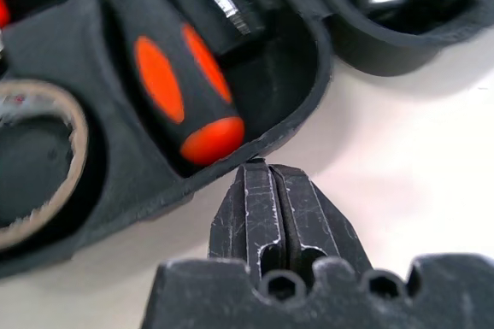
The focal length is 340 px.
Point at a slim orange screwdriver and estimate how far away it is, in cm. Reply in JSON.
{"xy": [183, 82], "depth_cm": 10.7}
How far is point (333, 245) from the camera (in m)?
0.064
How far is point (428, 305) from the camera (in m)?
0.047
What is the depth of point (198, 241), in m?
0.116
